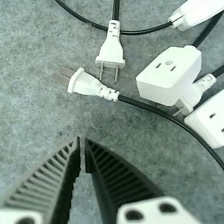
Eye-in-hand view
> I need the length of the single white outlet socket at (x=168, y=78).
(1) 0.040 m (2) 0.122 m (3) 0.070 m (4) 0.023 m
1
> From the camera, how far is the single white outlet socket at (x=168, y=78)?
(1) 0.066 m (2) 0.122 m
2
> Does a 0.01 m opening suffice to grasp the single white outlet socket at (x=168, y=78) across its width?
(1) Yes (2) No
2
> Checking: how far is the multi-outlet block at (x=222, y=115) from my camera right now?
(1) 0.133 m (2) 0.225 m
1
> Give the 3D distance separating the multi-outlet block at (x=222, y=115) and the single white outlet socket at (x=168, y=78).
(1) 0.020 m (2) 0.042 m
2
